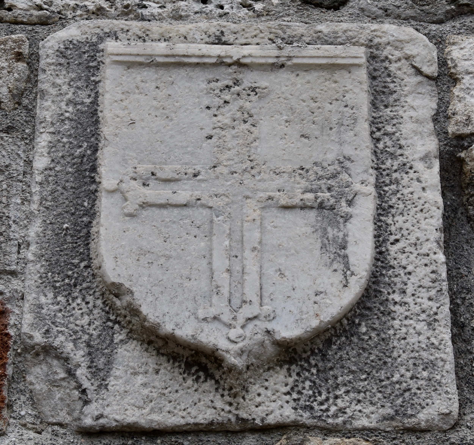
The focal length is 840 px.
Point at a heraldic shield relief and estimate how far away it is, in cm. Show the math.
Pixel: (235, 192)
Endpoints: (230, 48), (242, 363)
Size in pixels = √((242 − 230)² + (363 − 48)²) = 315 px
True size ≈ 44.0 cm
Distance from the camera = focal length × true size / size in pixels = 840 × 44.0 / 315 = 117.3 cm
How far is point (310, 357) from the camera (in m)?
1.150
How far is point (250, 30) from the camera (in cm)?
126.2
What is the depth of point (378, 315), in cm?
116.9
